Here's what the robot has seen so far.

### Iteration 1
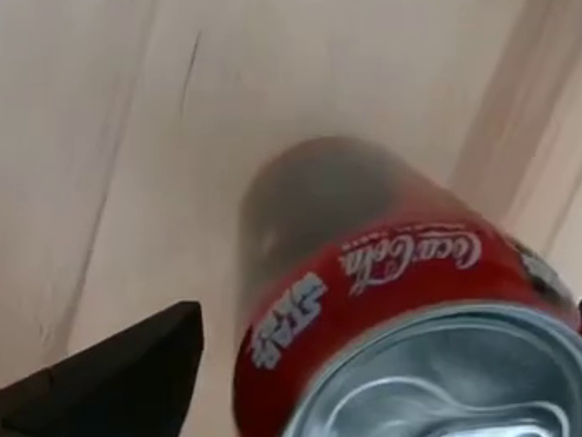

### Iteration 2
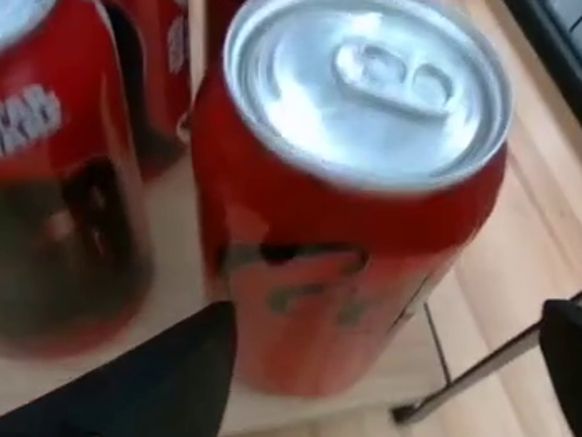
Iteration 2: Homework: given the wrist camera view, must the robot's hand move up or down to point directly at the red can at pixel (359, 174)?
up
